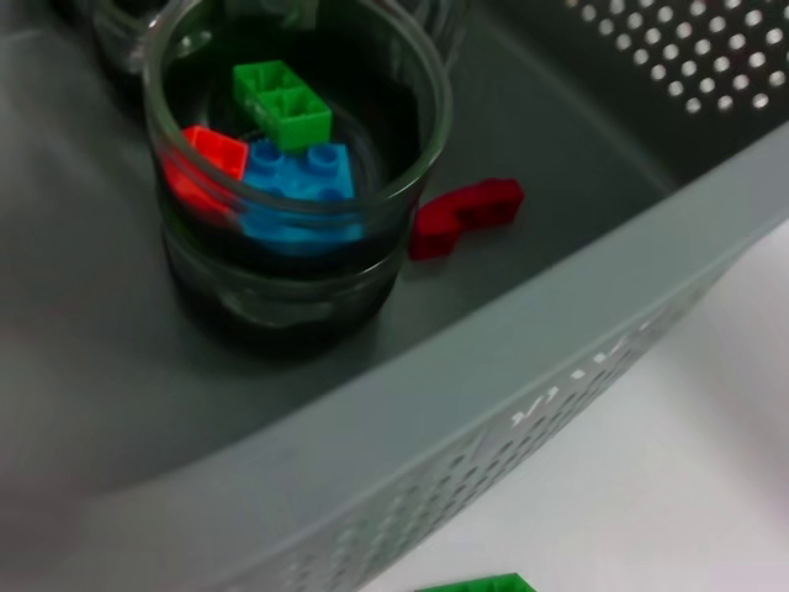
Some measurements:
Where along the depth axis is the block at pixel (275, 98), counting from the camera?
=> 21.7 cm
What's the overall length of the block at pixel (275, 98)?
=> 3.3 cm
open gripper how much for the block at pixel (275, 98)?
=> 1.9 cm
